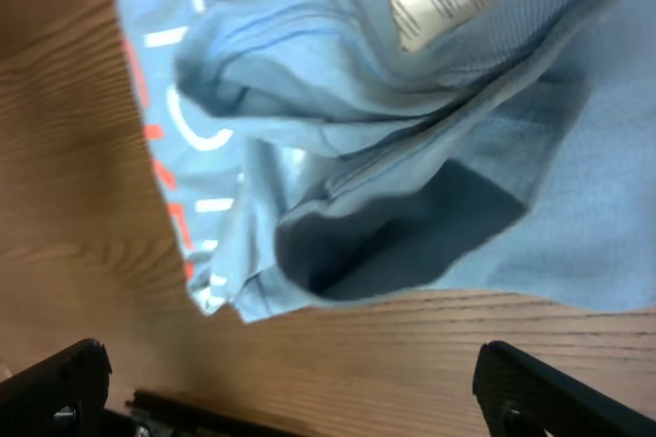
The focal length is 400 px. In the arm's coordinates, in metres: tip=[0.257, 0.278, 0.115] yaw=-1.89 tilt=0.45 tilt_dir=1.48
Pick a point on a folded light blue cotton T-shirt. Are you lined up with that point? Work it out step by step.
Folded light blue cotton T-shirt: pixel (478, 109)
Spot straight below the gripper: (381, 208)
Gap right in the image ≈ 0.027 m
Gap up in the image ≈ 0.045 m
Image right, in the arm's axes = (cos(yaw), sin(yaw)) = (cos(-1.89), sin(-1.89)) = (-0.314, -0.949)
Image up, in the arm's axes = (-sin(yaw), cos(yaw)) = (0.949, -0.314)
Move = gap right · image right + gap up · image up = 0.027 · (-0.314, -0.949) + 0.045 · (0.949, -0.314) = (0.034, -0.040) m
Goal = tip + move = (0.257, 0.278) + (0.034, -0.040) = (0.291, 0.238) m
Length of the move = √(0.034² + (-0.040)²) = 0.052 m
Lined up (within 0.02 m)? 0.052 ≥ 0.02, so no
